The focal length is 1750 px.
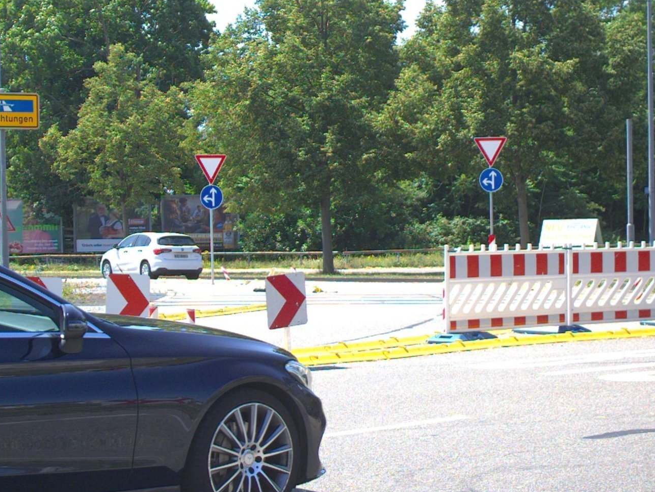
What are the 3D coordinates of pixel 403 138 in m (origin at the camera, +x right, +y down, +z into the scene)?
(2.59, -3.61, 59.19)

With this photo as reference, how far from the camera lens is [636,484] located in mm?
9544

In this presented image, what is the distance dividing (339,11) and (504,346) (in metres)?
43.9

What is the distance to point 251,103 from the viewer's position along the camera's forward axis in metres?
58.6

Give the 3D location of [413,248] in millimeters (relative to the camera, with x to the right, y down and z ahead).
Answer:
(3591, 125, 73305)

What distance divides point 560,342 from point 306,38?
41260mm

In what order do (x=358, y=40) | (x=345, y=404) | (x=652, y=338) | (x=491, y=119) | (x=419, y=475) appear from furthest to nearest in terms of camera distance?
(x=358, y=40) > (x=491, y=119) > (x=652, y=338) > (x=345, y=404) > (x=419, y=475)

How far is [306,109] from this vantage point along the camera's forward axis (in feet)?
198

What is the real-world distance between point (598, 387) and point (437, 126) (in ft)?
134

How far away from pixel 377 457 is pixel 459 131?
4516 centimetres

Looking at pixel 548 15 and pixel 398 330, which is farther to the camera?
pixel 548 15

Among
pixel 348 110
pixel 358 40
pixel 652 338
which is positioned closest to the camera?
pixel 652 338

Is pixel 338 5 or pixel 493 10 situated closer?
pixel 493 10

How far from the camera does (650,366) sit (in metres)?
16.9

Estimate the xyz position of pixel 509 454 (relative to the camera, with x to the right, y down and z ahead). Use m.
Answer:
(1.12, 1.27, 10.75)

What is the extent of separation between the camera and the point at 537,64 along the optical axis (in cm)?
5403

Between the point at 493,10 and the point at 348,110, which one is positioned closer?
the point at 493,10

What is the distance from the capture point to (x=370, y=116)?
196ft

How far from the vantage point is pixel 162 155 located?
6741 centimetres

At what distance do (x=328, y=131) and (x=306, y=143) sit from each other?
3.22ft

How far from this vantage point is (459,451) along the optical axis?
10819 millimetres

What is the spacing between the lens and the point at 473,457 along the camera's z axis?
1050 cm

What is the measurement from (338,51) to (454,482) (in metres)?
52.2
